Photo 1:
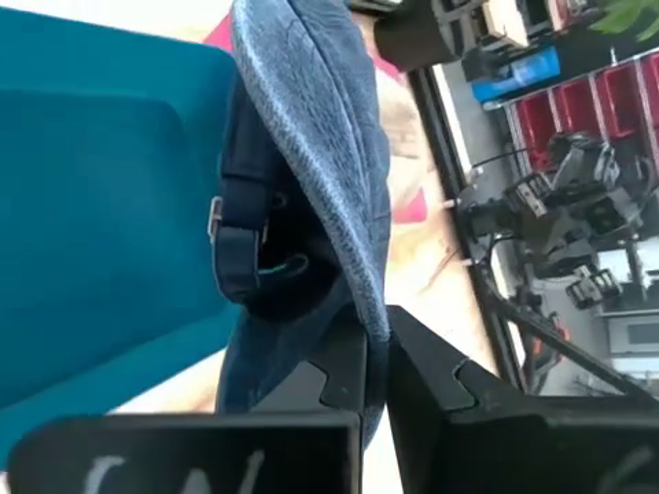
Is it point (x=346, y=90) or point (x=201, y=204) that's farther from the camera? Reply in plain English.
Point (x=201, y=204) lies farther out.
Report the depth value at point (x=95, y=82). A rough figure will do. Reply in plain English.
Point (x=95, y=82) sits about 0.27 metres away.
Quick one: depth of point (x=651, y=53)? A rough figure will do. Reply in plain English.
I'd say 3.54 metres.
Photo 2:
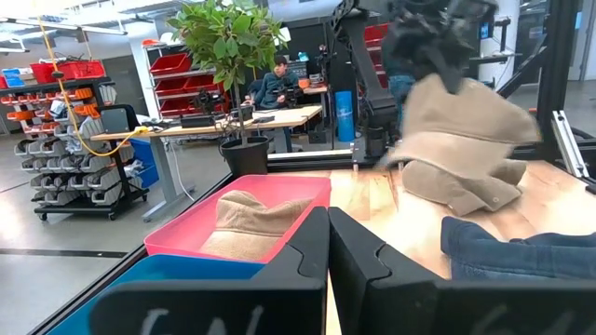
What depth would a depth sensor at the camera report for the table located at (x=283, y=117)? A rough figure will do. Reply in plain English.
Around 2.18 metres.
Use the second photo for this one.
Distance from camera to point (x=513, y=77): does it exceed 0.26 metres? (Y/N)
Y
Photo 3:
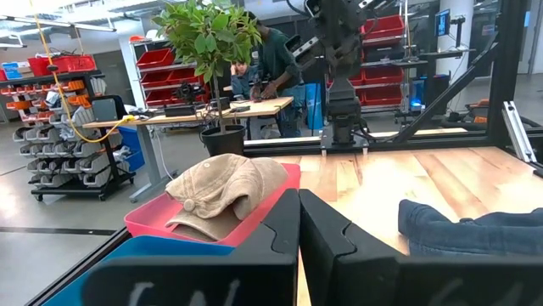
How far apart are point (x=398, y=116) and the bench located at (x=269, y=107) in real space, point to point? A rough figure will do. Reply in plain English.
Approximately 2.08 metres.
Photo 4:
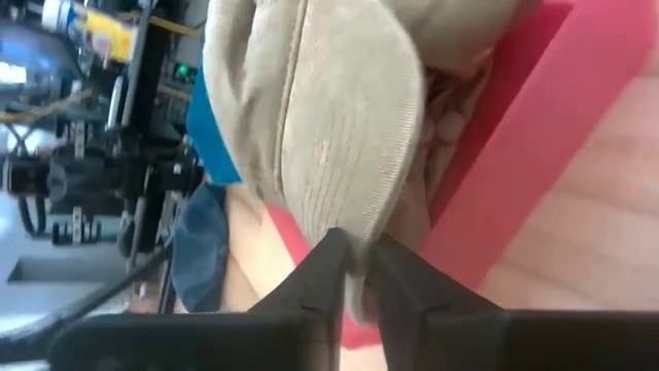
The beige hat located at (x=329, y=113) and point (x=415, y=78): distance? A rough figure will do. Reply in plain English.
Just about 0.03 metres.
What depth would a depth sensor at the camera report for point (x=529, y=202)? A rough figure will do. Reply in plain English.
0.15 metres.
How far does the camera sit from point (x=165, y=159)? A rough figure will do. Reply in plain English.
Point (x=165, y=159) sits about 0.67 metres away.
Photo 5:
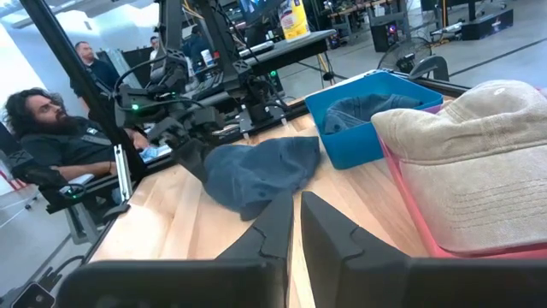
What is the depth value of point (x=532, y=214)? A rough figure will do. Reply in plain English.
I'd estimate 0.18 metres.
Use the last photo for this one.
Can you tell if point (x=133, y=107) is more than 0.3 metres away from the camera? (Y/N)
Y
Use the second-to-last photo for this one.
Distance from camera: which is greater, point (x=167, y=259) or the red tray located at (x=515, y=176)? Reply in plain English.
Farther: point (x=167, y=259)
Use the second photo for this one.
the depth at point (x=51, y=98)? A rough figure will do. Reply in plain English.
I'd estimate 2.51 metres.
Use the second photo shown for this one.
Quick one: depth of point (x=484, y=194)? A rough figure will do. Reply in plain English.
Roughly 0.50 metres.
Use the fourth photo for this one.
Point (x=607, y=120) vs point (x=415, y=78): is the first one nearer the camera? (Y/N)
N
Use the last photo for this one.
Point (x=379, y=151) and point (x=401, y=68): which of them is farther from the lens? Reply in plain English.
It's point (x=401, y=68).
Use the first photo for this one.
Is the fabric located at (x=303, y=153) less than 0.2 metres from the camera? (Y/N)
Y
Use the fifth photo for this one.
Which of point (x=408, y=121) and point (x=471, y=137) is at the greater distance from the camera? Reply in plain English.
The more distant is point (x=408, y=121).
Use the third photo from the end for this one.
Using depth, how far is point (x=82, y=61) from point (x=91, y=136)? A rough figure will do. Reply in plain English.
I'd say 0.72 metres.
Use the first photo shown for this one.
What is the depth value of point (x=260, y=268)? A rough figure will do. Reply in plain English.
Close to 0.12 metres.
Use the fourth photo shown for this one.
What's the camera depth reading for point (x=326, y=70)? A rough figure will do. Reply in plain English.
0.12 metres, roughly.
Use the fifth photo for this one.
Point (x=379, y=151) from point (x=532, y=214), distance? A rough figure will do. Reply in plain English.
It's about 0.25 metres.
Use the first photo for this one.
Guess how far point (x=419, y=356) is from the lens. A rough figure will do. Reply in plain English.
I'd say 0.08 metres.
